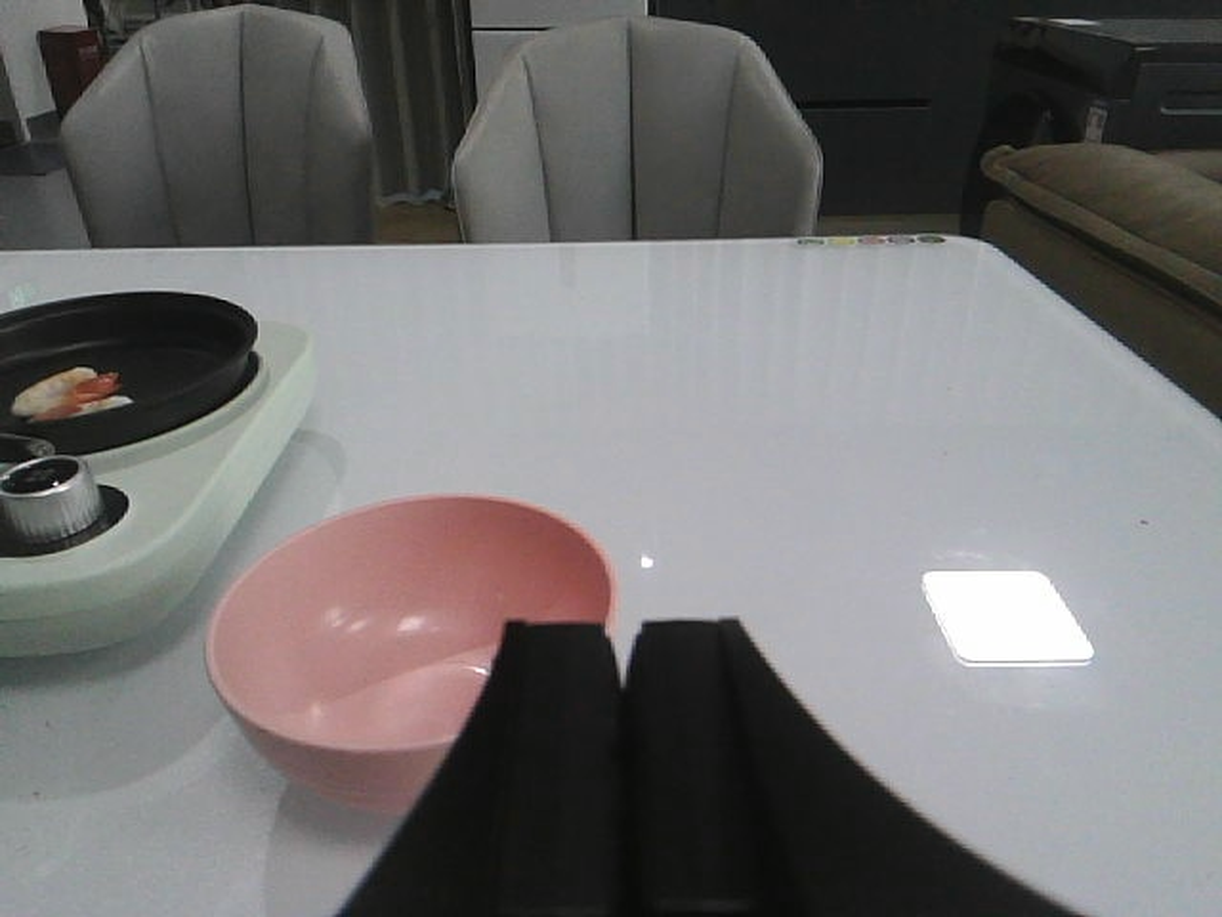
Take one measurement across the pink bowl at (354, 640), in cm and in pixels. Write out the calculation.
Physical span ≈ 13.2 cm
Opposite edges: (260, 752), (526, 505)
Span in pixels = √((526 − 260)² + (752 − 505)²) = 363 px
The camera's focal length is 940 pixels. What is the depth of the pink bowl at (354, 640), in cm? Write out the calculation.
Distance = focal length × physical span ÷ span in pixels = 940 × 13.2 ÷ 363 = 34.2 cm
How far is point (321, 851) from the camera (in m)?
0.304
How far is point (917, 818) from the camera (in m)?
0.074
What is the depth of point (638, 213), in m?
1.332
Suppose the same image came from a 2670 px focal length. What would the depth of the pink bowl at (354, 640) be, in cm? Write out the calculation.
Distance = focal length × physical span ÷ span in pixels = 2670 × 13.2 ÷ 363 = 97.1 cm
